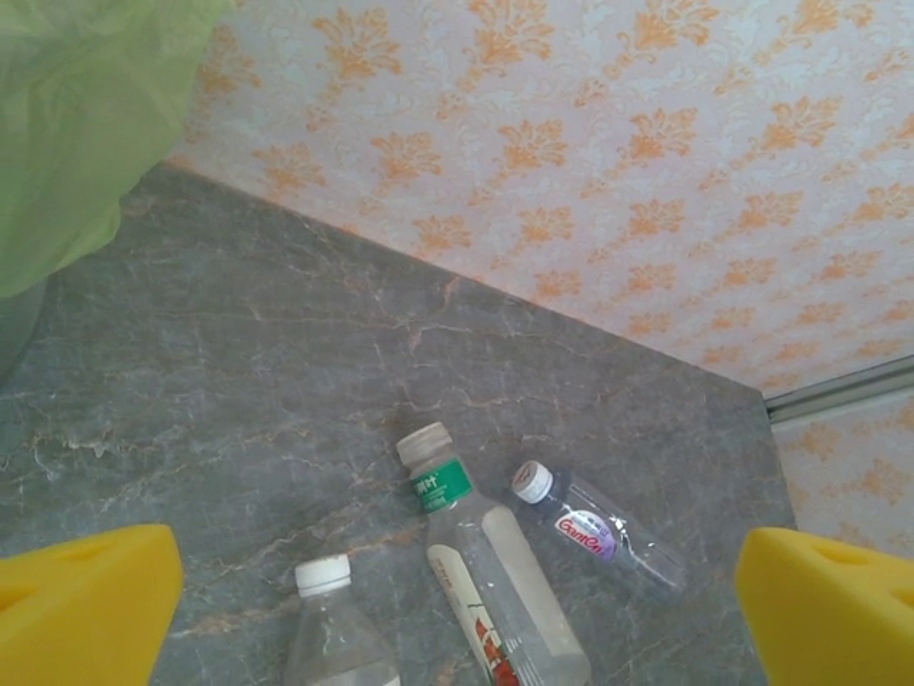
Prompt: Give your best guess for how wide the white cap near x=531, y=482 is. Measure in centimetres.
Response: 3.2 cm.

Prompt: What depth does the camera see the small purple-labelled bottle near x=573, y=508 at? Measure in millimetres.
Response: 453 mm.

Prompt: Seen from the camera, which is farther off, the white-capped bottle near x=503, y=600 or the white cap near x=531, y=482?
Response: The white cap.

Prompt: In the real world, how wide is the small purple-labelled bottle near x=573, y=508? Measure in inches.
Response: 1.8 in.

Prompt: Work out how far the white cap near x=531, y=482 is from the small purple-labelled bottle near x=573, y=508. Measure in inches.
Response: 1.5 in.

